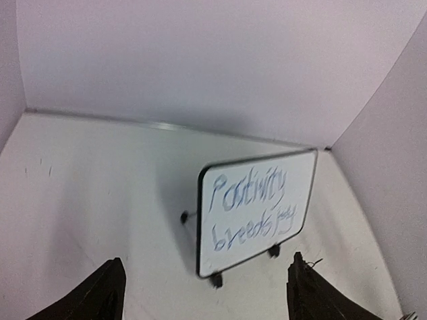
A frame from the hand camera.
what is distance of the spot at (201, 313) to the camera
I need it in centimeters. Around 35.0 centimeters.
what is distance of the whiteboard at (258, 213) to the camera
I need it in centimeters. Around 40.4 centimeters.
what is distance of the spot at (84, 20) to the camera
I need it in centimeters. Around 40.5 centimeters.
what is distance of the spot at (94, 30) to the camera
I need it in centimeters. Around 43.2 centimeters.
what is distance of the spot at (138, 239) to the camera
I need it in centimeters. Around 40.8 centimeters.
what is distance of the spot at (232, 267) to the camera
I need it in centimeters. Around 40.4 centimeters.
